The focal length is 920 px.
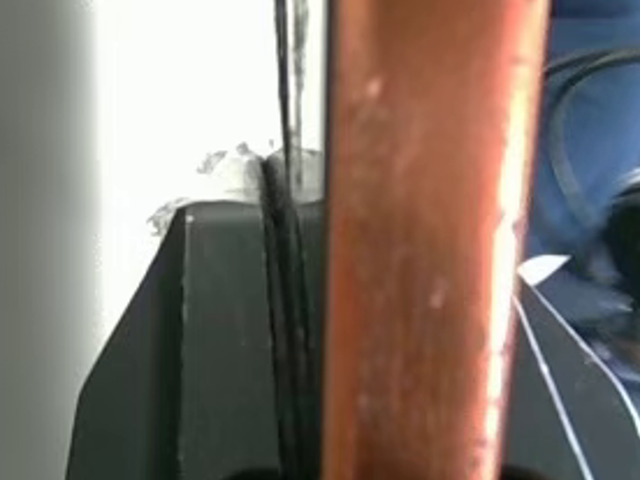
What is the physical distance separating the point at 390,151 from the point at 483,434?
0.059 feet

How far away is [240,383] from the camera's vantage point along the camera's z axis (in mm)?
66

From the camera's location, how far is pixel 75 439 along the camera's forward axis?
0.216 ft

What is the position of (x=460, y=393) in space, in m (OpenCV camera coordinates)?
(0.008, 0.009, 0.057)

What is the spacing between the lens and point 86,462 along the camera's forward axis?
0.065m

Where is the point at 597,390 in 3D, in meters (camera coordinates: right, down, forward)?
(0.021, 0.011, 0.074)

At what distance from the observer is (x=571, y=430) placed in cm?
7.0

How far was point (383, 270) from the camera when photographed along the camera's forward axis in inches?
2.20

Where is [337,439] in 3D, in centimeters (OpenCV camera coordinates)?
(0.1, 1.2, 5.7)

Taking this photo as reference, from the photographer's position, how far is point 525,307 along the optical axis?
0.077 metres

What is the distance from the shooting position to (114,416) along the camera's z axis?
67 mm

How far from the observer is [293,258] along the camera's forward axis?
0.075 m

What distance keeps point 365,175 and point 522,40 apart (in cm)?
1.2

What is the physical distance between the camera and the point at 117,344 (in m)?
0.071
